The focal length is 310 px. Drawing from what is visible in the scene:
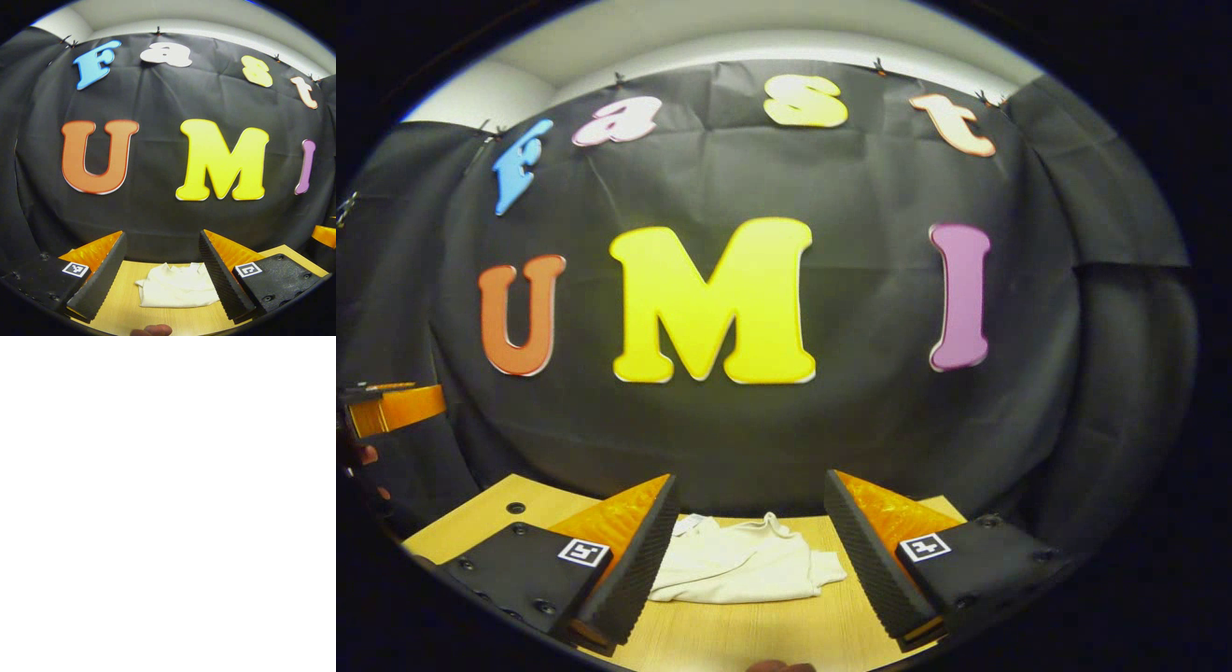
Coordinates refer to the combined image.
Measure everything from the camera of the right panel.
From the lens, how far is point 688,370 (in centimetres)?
47.3

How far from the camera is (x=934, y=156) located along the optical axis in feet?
1.59

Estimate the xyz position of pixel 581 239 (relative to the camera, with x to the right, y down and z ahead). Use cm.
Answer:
(-39.9, -22.8, 47.4)

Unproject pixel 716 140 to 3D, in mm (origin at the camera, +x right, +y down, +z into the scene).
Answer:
(-126, -467, 489)

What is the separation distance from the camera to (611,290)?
47.3 centimetres

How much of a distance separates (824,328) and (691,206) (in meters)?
0.34

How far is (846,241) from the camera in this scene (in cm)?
47.5

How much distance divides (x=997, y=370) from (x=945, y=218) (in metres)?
0.35

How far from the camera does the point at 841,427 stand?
479 millimetres

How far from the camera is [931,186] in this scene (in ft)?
1.58

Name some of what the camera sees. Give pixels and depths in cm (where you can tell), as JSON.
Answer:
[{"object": "garment", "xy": [740, 569], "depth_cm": 35.1}, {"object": "table", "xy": [749, 635]}]

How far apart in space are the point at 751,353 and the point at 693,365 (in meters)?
0.10

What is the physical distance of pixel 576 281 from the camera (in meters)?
0.47

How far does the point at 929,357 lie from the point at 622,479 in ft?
2.13

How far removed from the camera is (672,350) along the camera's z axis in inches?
18.57
